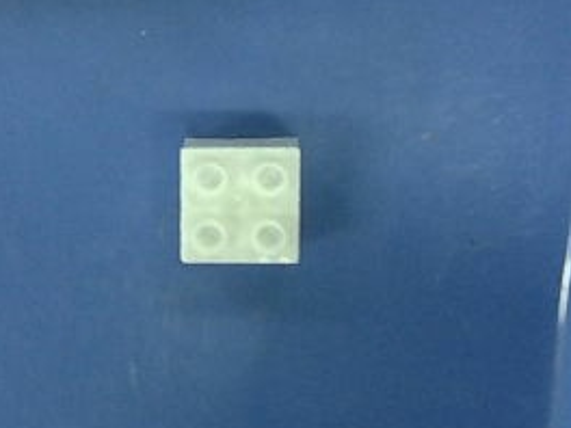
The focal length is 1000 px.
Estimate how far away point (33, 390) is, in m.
0.33
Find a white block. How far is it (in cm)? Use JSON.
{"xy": [243, 184], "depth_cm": 29.8}
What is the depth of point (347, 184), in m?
0.32
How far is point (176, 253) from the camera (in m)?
0.32
